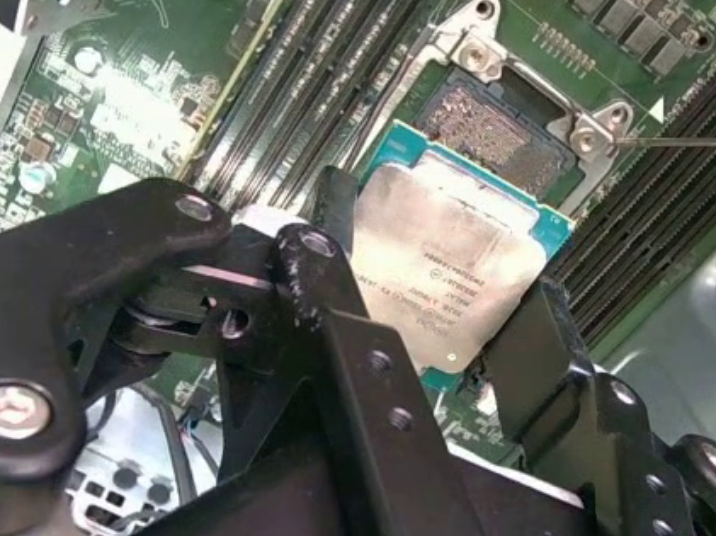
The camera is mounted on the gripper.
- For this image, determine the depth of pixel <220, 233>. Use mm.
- 107 mm
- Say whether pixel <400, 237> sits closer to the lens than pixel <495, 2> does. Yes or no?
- yes
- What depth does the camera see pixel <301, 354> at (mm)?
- 93 mm
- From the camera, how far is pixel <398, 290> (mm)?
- 149 mm
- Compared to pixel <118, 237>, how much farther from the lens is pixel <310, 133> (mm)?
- 131 mm
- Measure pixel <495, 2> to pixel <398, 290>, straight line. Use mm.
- 107 mm
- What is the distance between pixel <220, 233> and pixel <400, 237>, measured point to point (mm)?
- 48 mm
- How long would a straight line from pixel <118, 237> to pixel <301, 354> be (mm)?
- 30 mm
